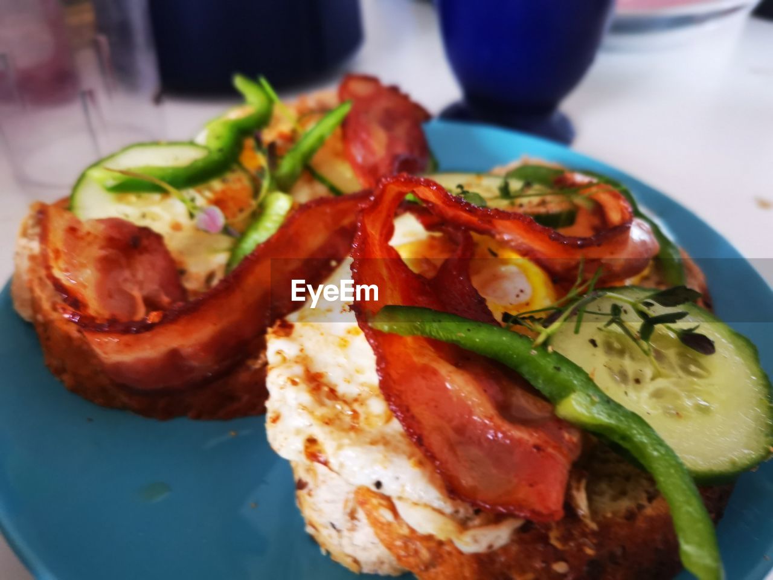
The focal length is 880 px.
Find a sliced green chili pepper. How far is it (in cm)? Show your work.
Position in the image: (214, 141)
Edges: (109, 190), (271, 104)
Span in the image = √((271 - 109)² + (190 - 104)²) = 183 px
Physical span ≈ 5.3 cm
Distance = focal length · physical span / span in the image = 880 · 5.3 / 183 = 25.5 cm
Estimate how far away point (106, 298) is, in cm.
21.2
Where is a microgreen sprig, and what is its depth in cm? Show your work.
Position in the image: (615, 315)
Edges: (505, 313), (712, 341)
Span in the image = √((712 - 505)² + (341 - 313)²) = 209 px
Physical span ≈ 4.4 cm
Distance = focal length · physical span / span in the image = 880 · 4.4 / 209 = 18.5 cm
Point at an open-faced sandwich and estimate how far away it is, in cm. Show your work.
Position in the image: (195, 242)
Edges: (49, 366), (405, 96)
Span in the image = √((405 - 49)² + (366 - 96)²) = 447 px
Physical span ≈ 11.6 cm
Distance = focal length · physical span / span in the image = 880 · 11.6 / 447 = 22.8 cm
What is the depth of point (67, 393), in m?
0.22
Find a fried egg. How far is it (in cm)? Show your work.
Position in the image: (356, 406)
Edges: (342, 507), (407, 214)
Span in the image = √((407 - 342)² + (507 - 214)²) = 300 px
Physical span ≈ 6.3 cm
Distance = focal length · physical span / span in the image = 880 · 6.3 / 300 = 18.5 cm
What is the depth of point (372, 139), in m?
0.27
